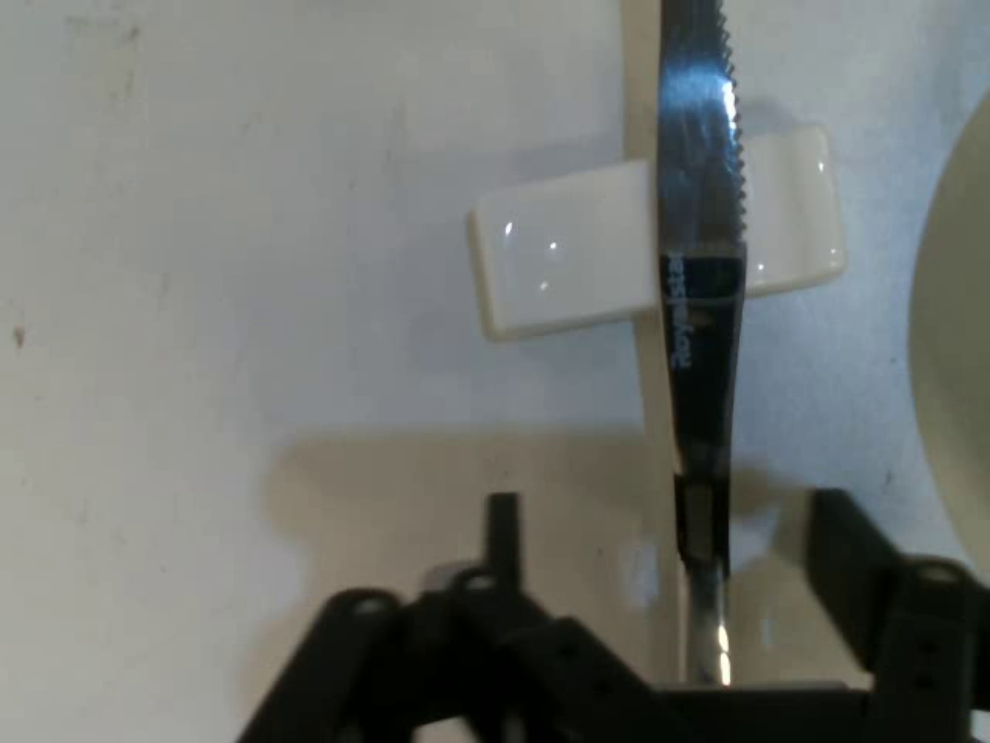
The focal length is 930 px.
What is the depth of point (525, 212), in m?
0.205
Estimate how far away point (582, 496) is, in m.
0.213
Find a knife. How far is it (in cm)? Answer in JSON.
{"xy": [698, 279], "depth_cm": 19.3}
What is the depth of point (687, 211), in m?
0.192
